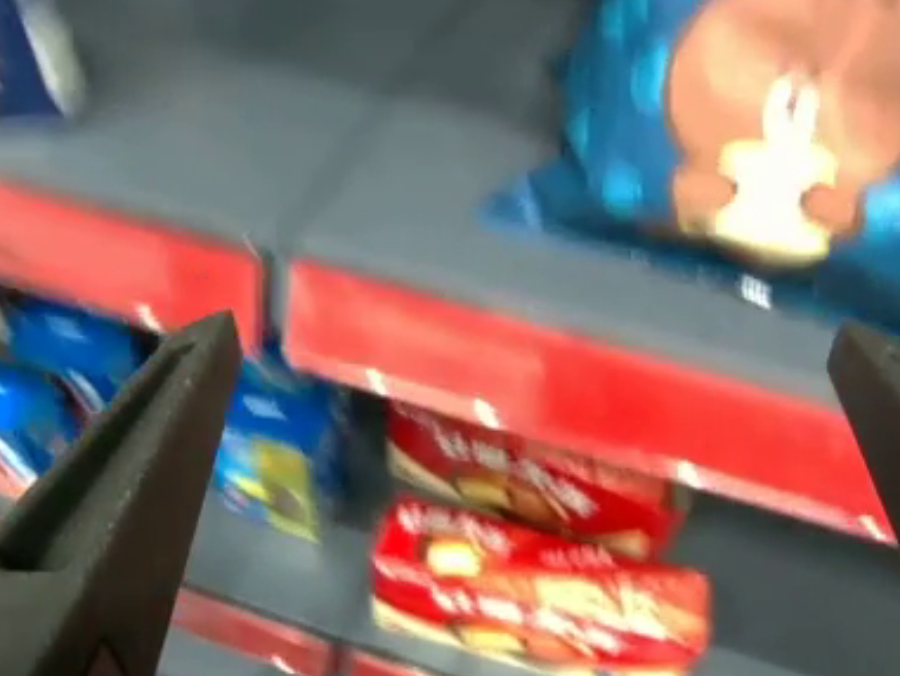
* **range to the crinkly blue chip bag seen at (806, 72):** 10.0 in
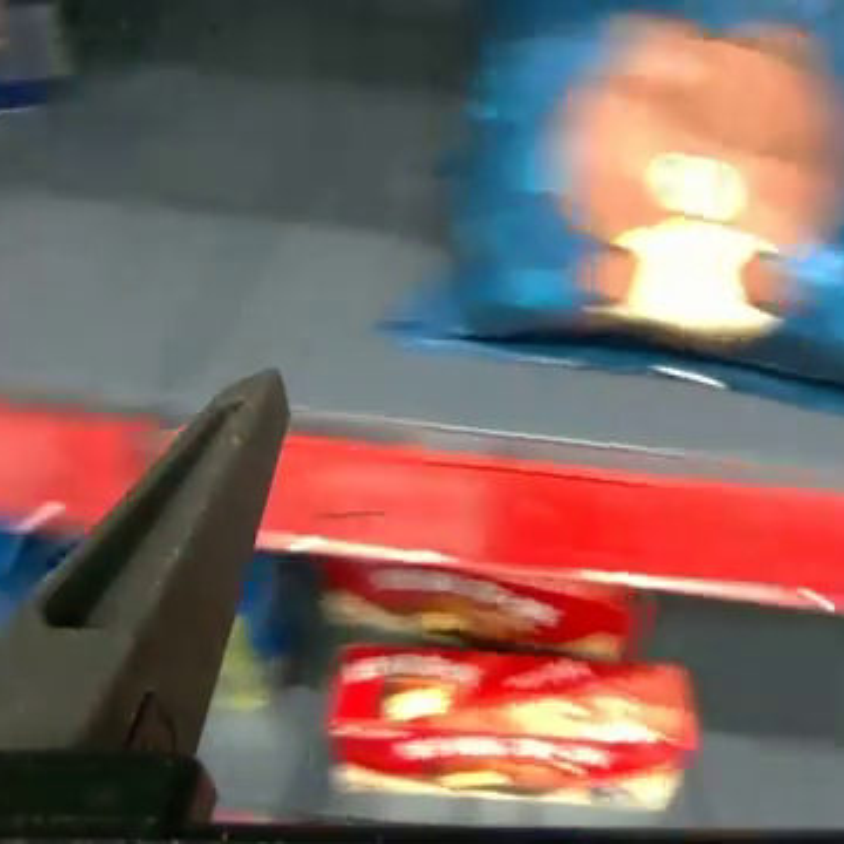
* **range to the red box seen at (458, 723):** 19.3 in
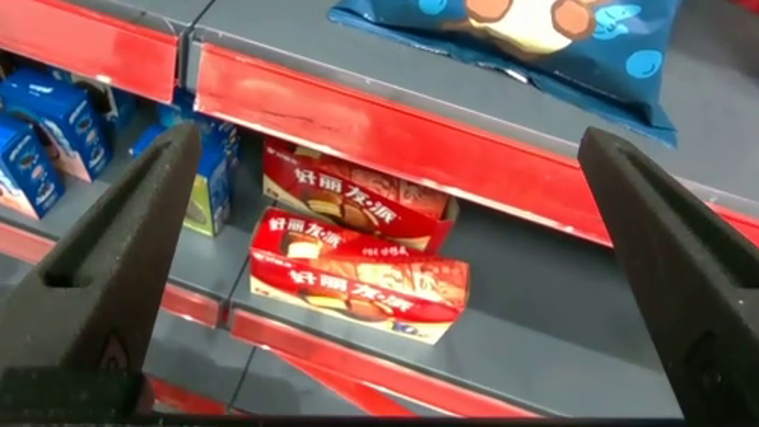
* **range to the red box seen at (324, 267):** 20.6 in
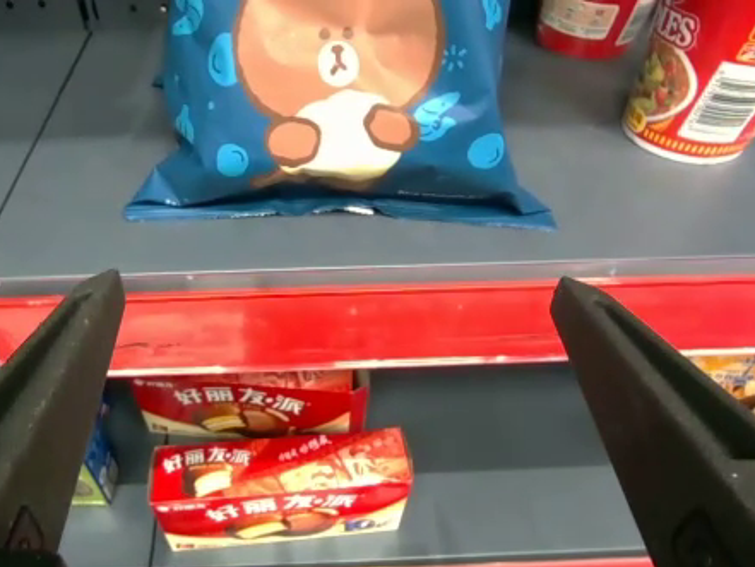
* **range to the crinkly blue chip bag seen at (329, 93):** 9.4 in
